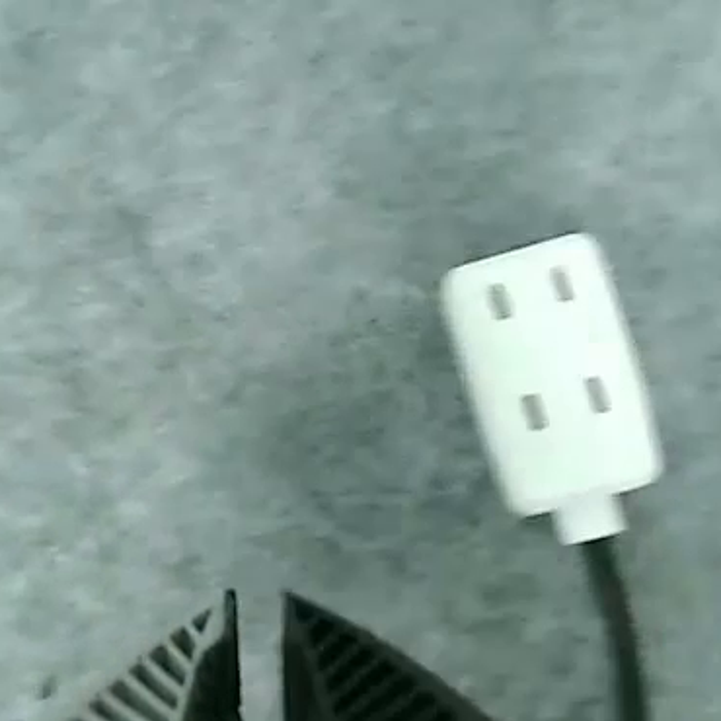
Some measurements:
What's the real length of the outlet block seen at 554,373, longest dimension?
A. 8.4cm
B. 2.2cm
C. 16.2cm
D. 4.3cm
D. 4.3cm
